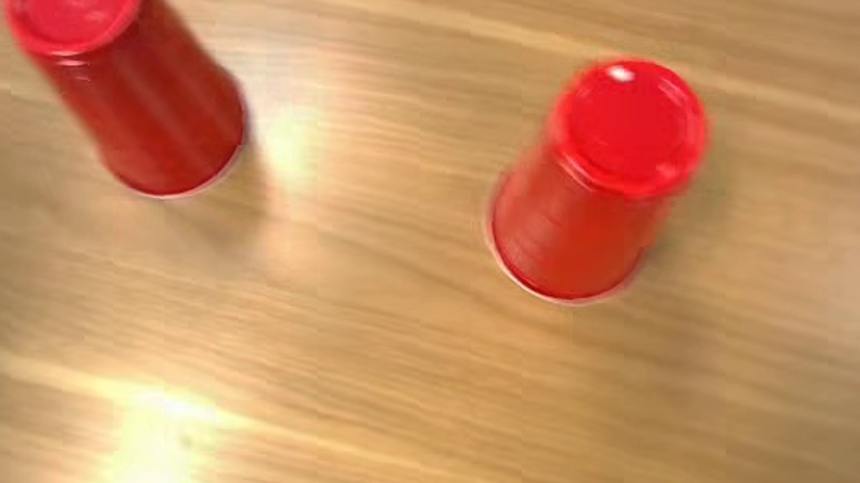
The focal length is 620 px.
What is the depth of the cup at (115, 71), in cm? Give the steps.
True size: about 7.0 cm
Edge pixels: (71, 109), (179, 17)
Apparent size = sqrt((179 - 71)^2 + (109 - 17)^2) = 142 px
Depth = focal length * true size / apparent size = 620 * 7.0 / 142 = 30.6 cm
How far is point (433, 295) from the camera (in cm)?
35.8
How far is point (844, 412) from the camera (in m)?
0.342
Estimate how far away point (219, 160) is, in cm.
36.6
